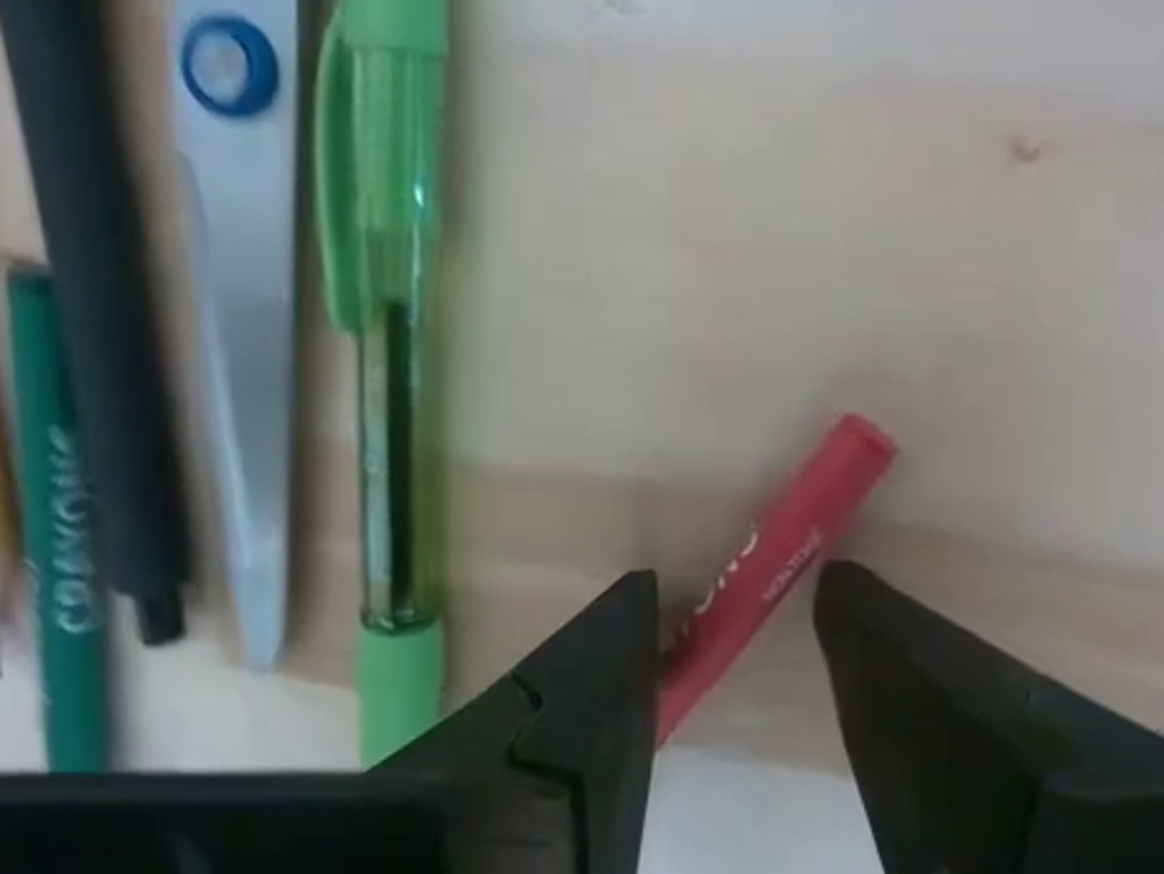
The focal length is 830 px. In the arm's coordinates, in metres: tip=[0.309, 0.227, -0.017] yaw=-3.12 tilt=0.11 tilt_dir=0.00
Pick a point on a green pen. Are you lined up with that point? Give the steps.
Green pen: at (387, 331)
Where the gripper would land: (749, 602)
Gap right in the picture ≈ -0.043 m
Gap up in the picture ≈ 0.037 m
Picture right, in the arm's axes = (cos(yaw), sin(yaw)) = (cos(-3.12), sin(-3.12)) = (-1.000, -0.022)
Picture up, in the arm's axes = (-sin(yaw), cos(yaw)) = (0.022, -1.000)
Move = gap right * picture right + gap up * picture up = -0.043 * (-1.000, -0.022) + 0.037 * (0.022, -1.000) = (0.044, -0.036) m
New position = tip + move = (0.309, 0.227) + (0.044, -0.036) = (0.353, 0.191) m
Distance to move = sqrt(0.044^2 + (-0.036)^2) = 0.057 m
Lined up (within 0.02 m)? 0.057 >= 0.02, so no
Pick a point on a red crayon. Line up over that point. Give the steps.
Red crayon: at (784, 550)
Where the gripper would land: (749, 602)
Gap right in the picture ≈ 0.003 m
Gap up in the picture ≈ 0.013 m
Picture right, in the arm's axes = (cos(yaw), sin(yaw)) = (cos(-3.12), sin(-3.12)) = (-1.000, -0.022)
Picture up, in the arm's axes = (-sin(yaw), cos(yaw)) = (0.022, -1.000)
Move = gap right * picture right + gap up * picture up = 0.003 * (-1.000, -0.022) + 0.013 * (0.022, -1.000) = (-0.003, -0.013) m
New position = tip + move = (0.309, 0.227) + (-0.003, -0.013) = (0.306, 0.214) m
Distance to move = sqrt((-0.003)^2 + (-0.013)^2) = 0.013 m
Lined up before the move (within 0.02 m)? 0.013 < 0.02, so yes
